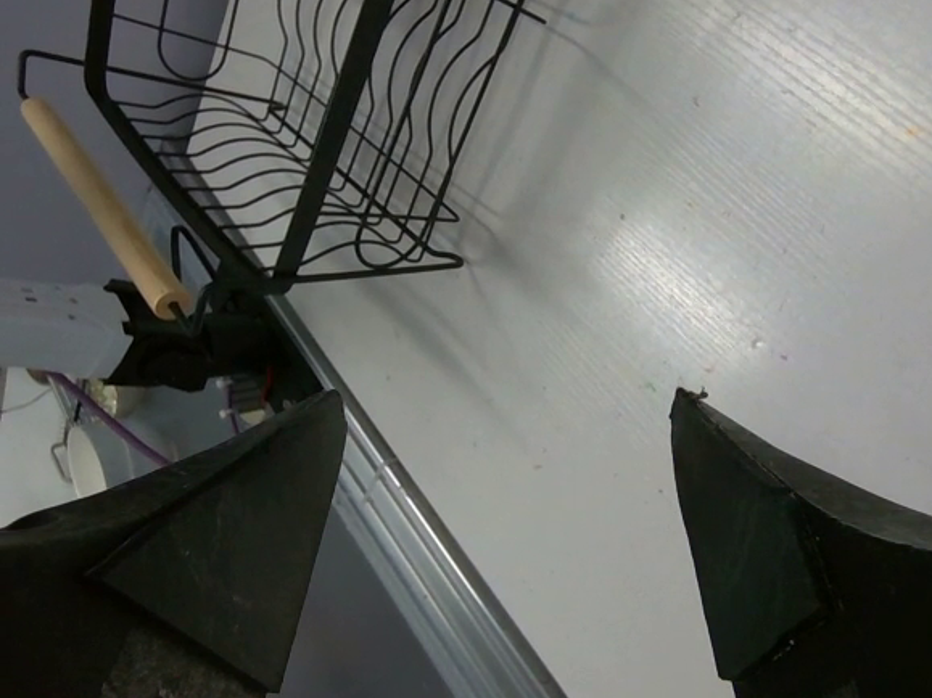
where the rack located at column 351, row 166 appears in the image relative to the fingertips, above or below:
above
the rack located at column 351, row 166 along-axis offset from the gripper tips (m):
0.356
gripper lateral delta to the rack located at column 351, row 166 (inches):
5.7 left
